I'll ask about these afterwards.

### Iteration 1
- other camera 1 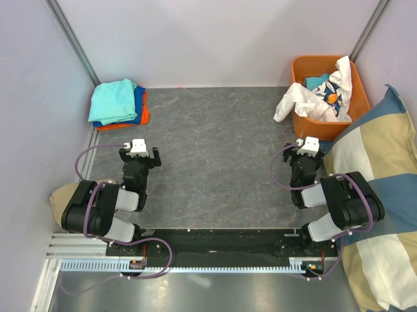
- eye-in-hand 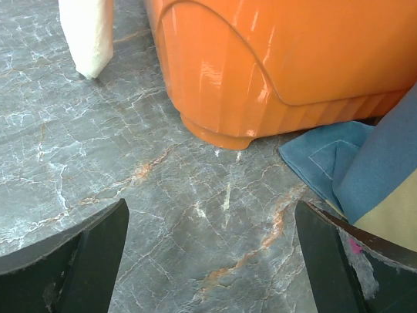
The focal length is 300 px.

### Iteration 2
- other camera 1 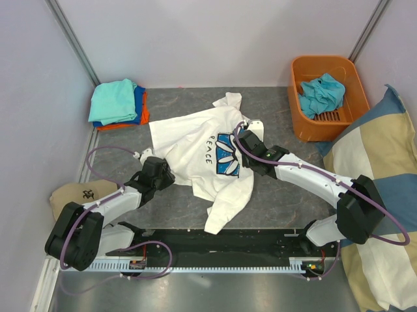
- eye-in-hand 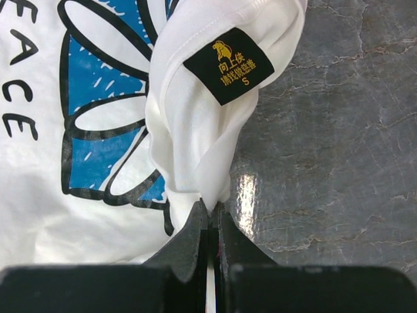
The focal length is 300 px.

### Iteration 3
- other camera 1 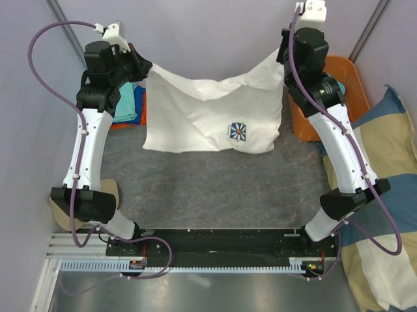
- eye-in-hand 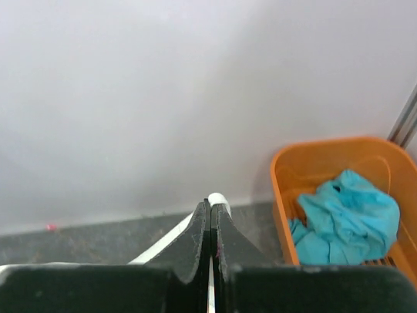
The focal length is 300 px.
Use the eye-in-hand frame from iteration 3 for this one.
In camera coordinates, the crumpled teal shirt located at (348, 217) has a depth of 22.2 in.
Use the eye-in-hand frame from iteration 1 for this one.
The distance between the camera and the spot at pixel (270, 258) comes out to 8.2 in.
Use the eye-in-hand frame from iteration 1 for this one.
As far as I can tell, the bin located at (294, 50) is 6.3 in from the camera.
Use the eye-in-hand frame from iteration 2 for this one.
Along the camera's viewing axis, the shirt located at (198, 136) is 5.7 in out.
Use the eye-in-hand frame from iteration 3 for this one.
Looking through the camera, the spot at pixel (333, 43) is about 17.9 in away.
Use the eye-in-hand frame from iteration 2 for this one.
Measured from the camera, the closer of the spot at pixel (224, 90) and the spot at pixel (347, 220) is the spot at pixel (224, 90).
